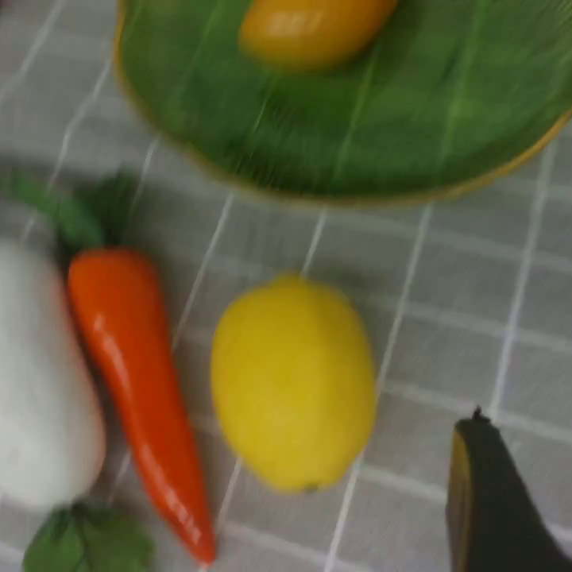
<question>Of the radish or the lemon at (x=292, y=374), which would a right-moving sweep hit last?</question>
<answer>The lemon</answer>
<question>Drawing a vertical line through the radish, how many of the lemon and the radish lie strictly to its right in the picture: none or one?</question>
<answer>One</answer>
